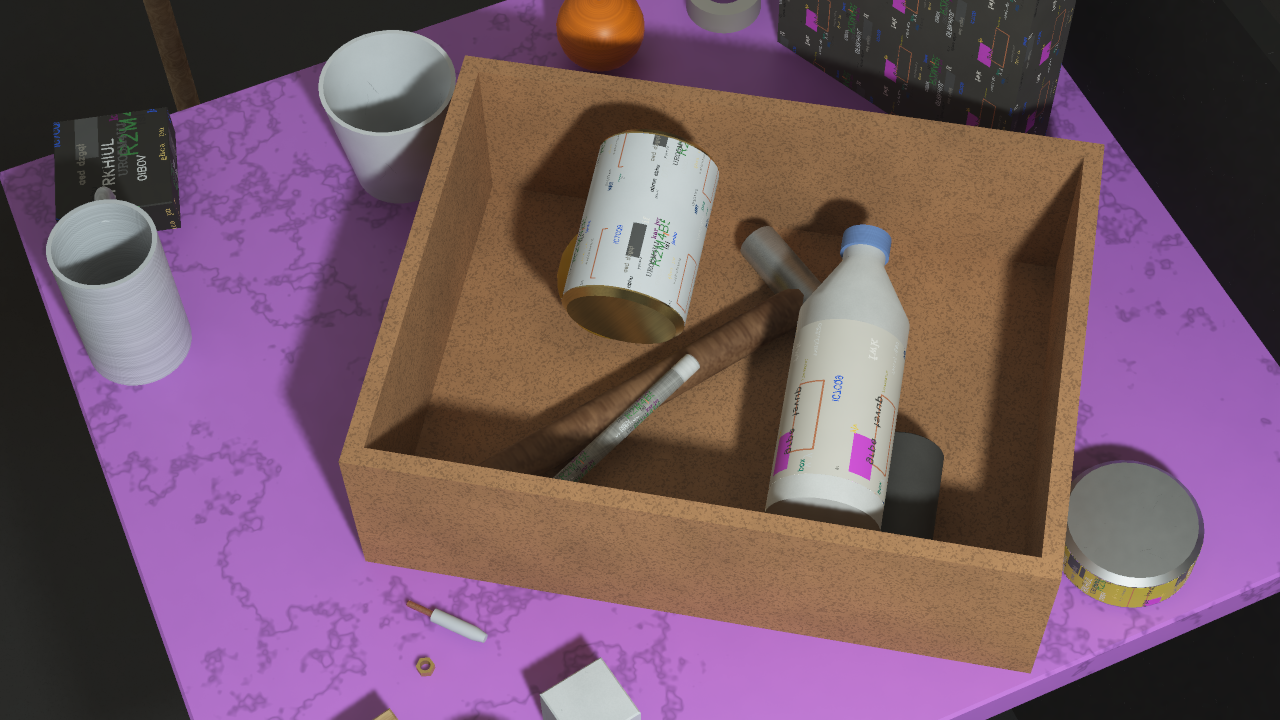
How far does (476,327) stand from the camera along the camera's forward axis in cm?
137.8

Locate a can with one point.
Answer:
(1131, 534)

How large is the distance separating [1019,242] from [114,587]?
1.17 meters

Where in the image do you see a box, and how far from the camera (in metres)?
(119, 163), 1.422 metres

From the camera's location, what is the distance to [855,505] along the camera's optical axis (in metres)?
1.20

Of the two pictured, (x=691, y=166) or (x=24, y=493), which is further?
(x=24, y=493)

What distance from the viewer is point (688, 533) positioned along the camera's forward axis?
1.18m

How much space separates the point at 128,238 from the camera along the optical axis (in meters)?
1.33

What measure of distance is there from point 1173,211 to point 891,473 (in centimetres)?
30.4

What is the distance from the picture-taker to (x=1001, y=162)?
131.6cm

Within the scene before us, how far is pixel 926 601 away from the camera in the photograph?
119.4 cm

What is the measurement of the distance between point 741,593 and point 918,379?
208 mm

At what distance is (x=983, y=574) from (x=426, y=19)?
1.61 metres

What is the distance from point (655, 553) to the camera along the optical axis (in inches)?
47.58

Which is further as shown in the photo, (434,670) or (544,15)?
(544,15)

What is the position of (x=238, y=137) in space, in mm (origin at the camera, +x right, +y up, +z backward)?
(-275, 153, -1469)

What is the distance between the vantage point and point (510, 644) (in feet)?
4.13

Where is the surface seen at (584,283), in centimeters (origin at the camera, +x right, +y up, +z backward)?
(-3.2, 4.4, -123.5)

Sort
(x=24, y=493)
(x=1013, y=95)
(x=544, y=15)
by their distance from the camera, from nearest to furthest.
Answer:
(x=1013, y=95), (x=544, y=15), (x=24, y=493)
